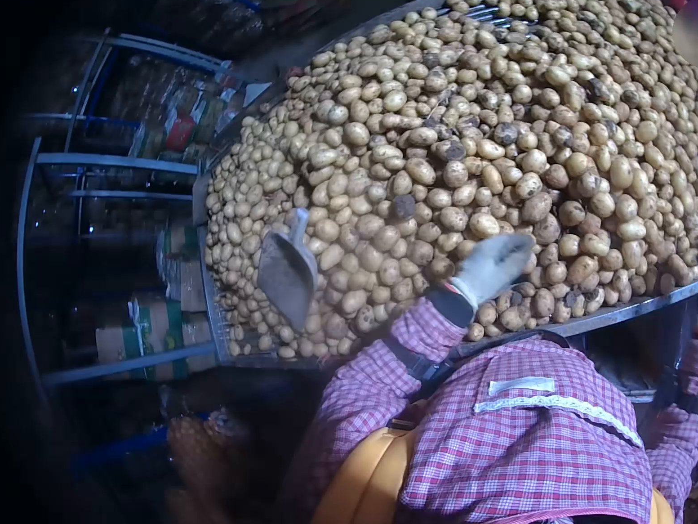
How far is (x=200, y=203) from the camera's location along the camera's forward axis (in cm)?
110.2

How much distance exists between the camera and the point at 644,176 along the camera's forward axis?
255 mm

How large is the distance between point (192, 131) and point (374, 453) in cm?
262.4

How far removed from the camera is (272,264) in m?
0.704

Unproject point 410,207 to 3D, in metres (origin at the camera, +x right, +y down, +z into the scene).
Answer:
(0.116, -0.104, 0.512)

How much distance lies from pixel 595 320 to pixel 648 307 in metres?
0.131

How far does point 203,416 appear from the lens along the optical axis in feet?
3.832

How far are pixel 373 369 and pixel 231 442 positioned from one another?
4.038ft

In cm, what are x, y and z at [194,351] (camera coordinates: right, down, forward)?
(-88.3, 47.4, 130.9)

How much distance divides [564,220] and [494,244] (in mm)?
175

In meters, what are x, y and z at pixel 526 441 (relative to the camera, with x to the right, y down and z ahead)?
(0.126, 0.136, 0.141)

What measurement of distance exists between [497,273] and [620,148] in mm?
403

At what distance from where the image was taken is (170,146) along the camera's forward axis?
1884mm

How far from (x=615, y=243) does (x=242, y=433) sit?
165.7 centimetres

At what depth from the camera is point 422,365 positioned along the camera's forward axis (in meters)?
0.371

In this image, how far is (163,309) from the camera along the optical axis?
1.217 meters

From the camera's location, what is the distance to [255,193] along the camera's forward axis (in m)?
0.749

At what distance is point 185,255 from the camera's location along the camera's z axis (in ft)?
4.434
